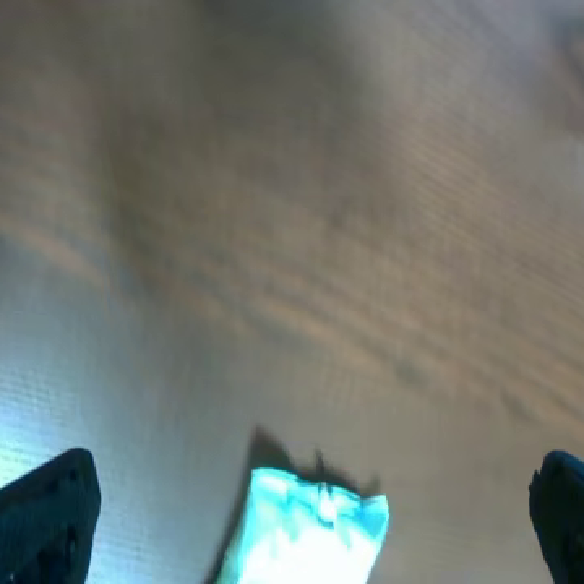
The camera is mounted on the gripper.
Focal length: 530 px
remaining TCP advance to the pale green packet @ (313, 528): 11.2 centimeters
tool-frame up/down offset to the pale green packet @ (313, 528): down: 14.7 centimeters
